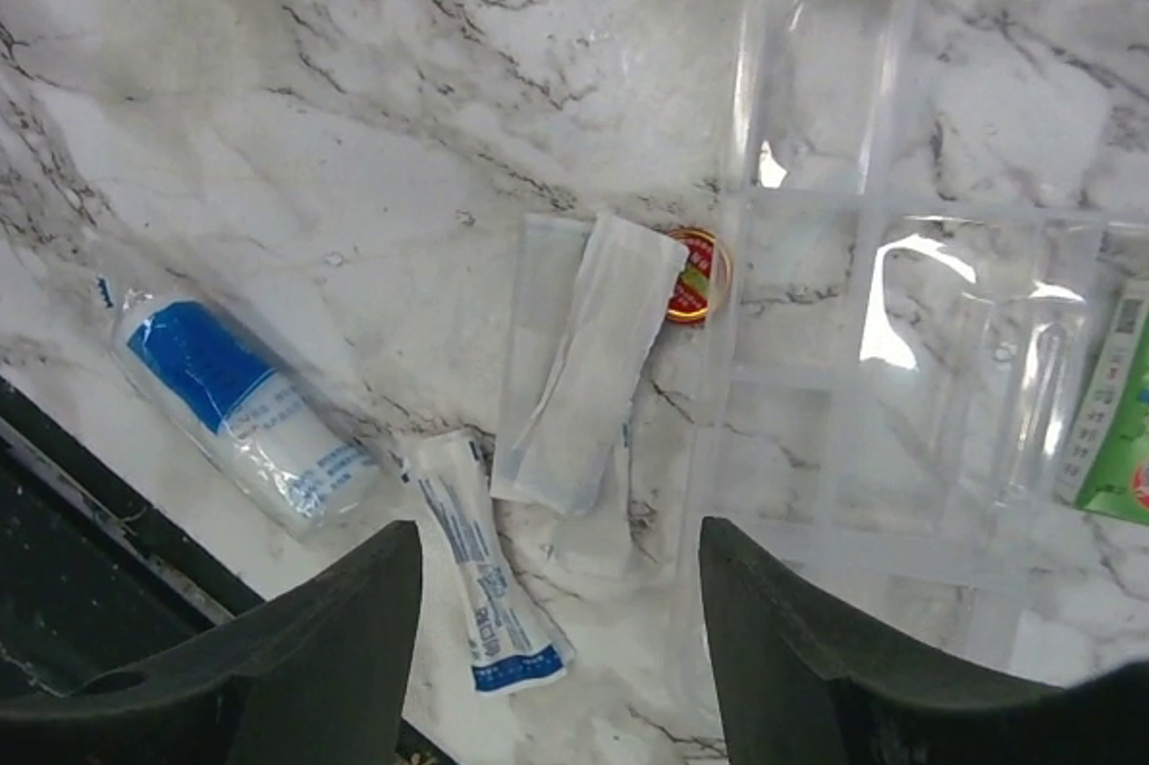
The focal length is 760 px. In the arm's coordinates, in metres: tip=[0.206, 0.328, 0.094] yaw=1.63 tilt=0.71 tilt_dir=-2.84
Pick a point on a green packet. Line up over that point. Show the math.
Green packet: pixel (1148, 413)
Where the gripper would land: (622, 454)
Offset right in the picture ≈ 0.128 m
Offset up in the picture ≈ 0.019 m
Picture right, in the arm's axes = (cos(yaw), sin(yaw)) = (cos(1.63), sin(1.63)) = (-0.059, 0.998)
Picture up, in the arm's axes = (-sin(yaw), cos(yaw)) = (-0.998, -0.059)
Move = offset right · picture right + offset up · picture up = 0.128 · (-0.059, 0.998) + 0.019 · (-0.998, -0.059) = (-0.027, 0.127) m
Target = tip + move = (0.206, 0.328) + (-0.027, 0.127) = (0.179, 0.455) m
Distance to move = √((-0.027)² + 0.127²) = 0.130 m
Already lined up (within 0.02 m)? 0.130 ≥ 0.02, so no
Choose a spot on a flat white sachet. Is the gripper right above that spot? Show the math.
Flat white sachet: pixel (585, 365)
Where the gripper would land: (622, 454)
Offset right in the picture ≈ -0.008 m
Offset up in the picture ≈ 0.028 m
Picture right, in the arm's axes = (cos(yaw), sin(yaw)) = (cos(1.63), sin(1.63)) = (-0.059, 0.998)
Picture up, in the arm's axes = (-sin(yaw), cos(yaw)) = (-0.998, -0.059)
Move = offset right · picture right + offset up · picture up = -0.008 · (-0.059, 0.998) + 0.028 · (-0.998, -0.059) = (-0.027, -0.010) m
Target = tip + move = (0.206, 0.328) + (-0.027, -0.010) = (0.179, 0.318) m
Distance to move = √((-0.027)² + (-0.010)²) = 0.029 m
Lined up (within 0.02 m)? 0.029 ≥ 0.02, so no
